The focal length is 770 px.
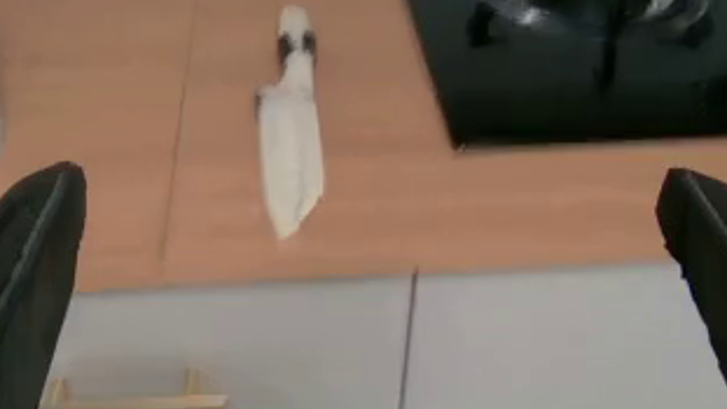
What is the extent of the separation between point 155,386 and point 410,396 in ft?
0.661

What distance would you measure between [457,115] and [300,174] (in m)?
0.136

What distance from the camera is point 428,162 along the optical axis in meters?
0.523

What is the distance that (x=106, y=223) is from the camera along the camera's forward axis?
0.466 metres

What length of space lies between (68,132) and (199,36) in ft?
0.508

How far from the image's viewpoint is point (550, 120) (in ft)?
1.843

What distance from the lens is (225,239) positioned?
463 mm

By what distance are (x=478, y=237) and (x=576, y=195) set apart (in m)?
0.078

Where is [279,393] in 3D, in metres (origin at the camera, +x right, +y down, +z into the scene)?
(-0.068, 0.152, 0.610)

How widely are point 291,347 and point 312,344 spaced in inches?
0.62

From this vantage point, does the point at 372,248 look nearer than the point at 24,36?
Yes

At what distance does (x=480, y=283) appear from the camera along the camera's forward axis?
51.3 centimetres

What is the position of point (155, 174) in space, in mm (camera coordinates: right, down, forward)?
(-139, -20, 502)

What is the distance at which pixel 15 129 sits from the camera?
531mm

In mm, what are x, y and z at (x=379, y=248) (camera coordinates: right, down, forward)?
(9, 27, 472)

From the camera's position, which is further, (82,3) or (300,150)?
(82,3)

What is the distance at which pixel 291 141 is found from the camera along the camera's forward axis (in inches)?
20.15

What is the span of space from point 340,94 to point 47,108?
0.216 m

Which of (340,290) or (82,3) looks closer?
(340,290)

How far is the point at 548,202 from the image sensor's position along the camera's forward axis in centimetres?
50.1

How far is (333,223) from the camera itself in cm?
47.9
